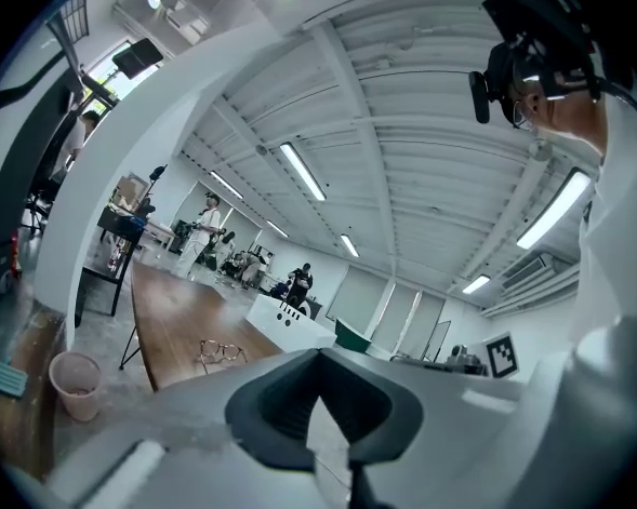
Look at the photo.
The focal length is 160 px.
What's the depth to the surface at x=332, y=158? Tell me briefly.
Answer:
7.5 ft or so.
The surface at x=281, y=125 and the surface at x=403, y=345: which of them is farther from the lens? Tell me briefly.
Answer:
It would be the surface at x=403, y=345.
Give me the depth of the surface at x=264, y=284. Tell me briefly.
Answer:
Close to 15.4 ft.
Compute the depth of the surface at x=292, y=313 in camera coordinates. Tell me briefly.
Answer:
The surface at x=292, y=313 sits about 8.1 ft away.
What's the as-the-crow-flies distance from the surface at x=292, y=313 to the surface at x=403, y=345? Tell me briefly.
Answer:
Looks like 11.3 ft.
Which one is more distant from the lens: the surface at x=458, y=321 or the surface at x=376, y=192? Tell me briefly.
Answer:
The more distant is the surface at x=458, y=321.
